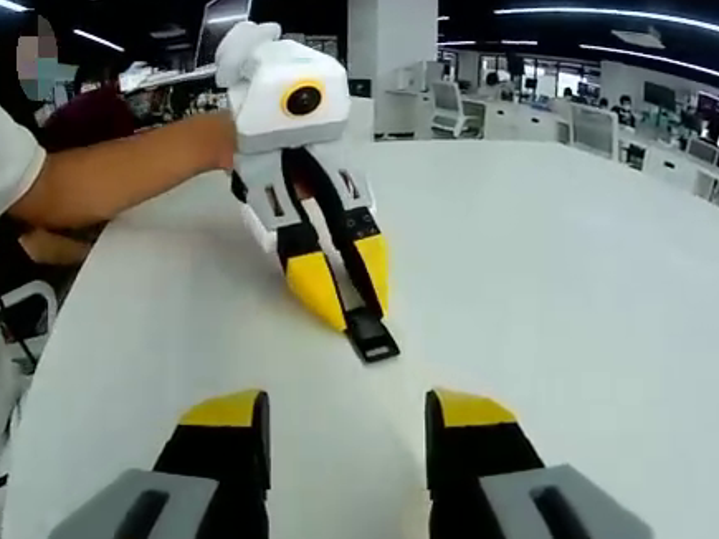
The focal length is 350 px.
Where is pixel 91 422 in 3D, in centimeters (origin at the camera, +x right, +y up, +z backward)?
(-13.9, -8.4, -13.1)

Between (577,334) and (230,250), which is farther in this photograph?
(230,250)

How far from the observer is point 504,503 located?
5.3 cm

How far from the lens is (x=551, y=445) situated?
0.13 m

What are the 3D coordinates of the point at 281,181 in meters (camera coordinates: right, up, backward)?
(-0.053, 0.060, -0.227)

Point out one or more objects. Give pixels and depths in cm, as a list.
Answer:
- table [617,296]: 23.0 cm

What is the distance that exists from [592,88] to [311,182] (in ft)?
19.04

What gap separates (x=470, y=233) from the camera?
1.075ft

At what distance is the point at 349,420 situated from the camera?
15.3cm

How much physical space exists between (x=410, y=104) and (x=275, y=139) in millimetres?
4685

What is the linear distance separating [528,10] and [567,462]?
592.7cm

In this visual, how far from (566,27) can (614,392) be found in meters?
5.99

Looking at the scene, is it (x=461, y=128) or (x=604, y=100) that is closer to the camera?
(x=461, y=128)

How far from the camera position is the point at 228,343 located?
196 mm

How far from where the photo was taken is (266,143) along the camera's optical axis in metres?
0.22

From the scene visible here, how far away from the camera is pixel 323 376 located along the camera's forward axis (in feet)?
0.58

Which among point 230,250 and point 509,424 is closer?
point 509,424

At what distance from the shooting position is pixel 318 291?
0.21m
